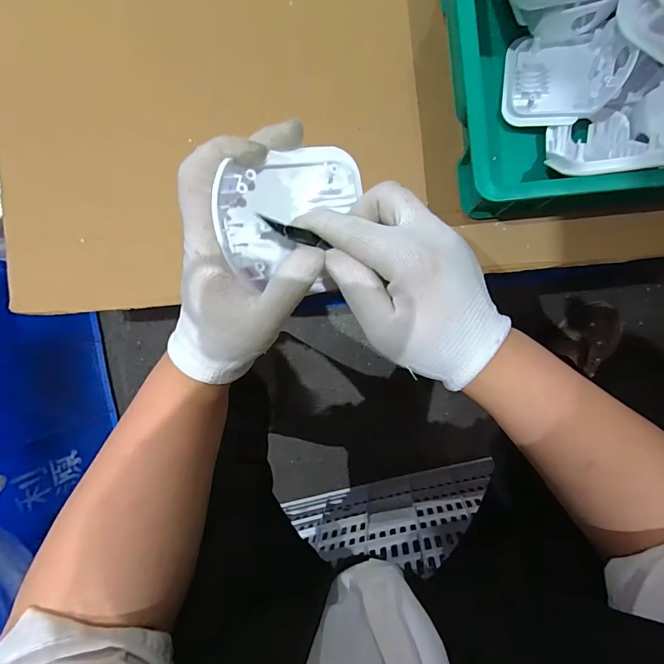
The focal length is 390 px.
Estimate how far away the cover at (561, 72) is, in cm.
34.8
